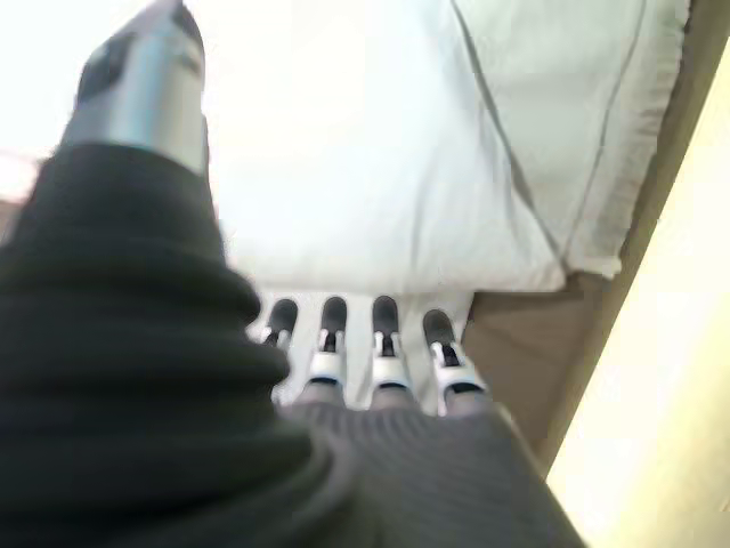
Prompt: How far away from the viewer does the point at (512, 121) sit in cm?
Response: About 43.0 cm

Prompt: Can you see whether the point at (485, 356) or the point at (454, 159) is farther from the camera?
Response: The point at (485, 356)

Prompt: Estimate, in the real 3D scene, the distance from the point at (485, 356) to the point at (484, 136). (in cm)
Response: About 35.1 cm

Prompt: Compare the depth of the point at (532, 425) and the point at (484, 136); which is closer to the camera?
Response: The point at (484, 136)

